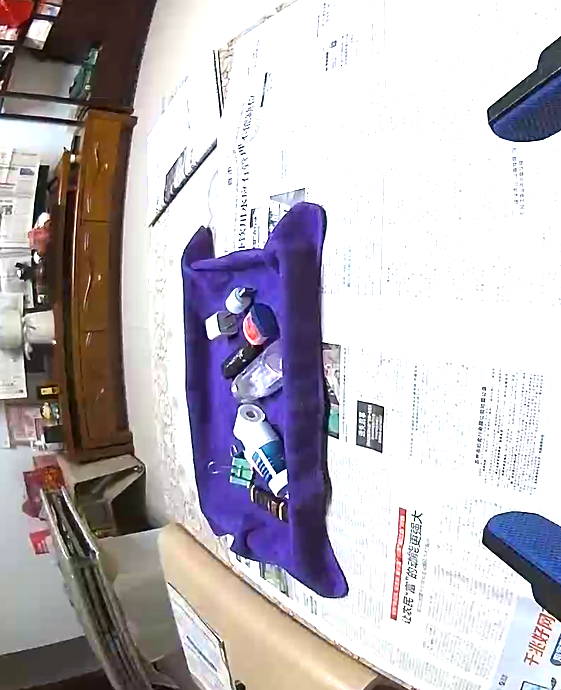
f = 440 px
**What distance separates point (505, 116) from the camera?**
8.3cm

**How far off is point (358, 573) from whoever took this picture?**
39.0cm

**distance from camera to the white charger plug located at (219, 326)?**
49.5cm

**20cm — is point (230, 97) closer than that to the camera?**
No

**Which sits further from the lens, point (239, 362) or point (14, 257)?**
Point (14, 257)

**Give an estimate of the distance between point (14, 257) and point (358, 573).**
224.6cm

